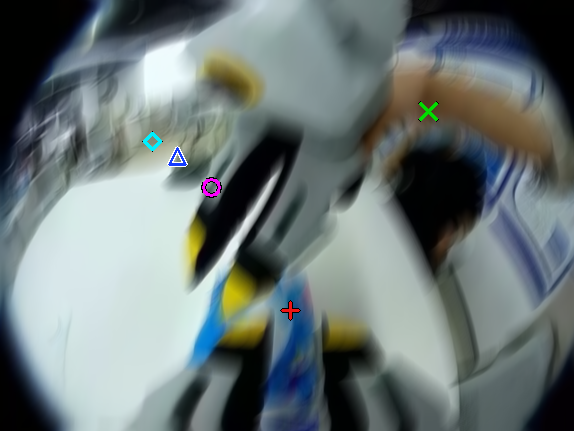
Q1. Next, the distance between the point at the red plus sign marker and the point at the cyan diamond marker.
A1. about 401.8 centimetres

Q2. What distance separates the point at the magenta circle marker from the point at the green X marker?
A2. about 15.3 centimetres

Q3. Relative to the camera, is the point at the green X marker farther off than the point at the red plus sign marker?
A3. nope

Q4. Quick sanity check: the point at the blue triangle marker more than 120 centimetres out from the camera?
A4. yep

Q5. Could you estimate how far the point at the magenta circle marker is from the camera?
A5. about 10.7 centimetres

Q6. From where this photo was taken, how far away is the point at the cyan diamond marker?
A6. about 249.9 centimetres

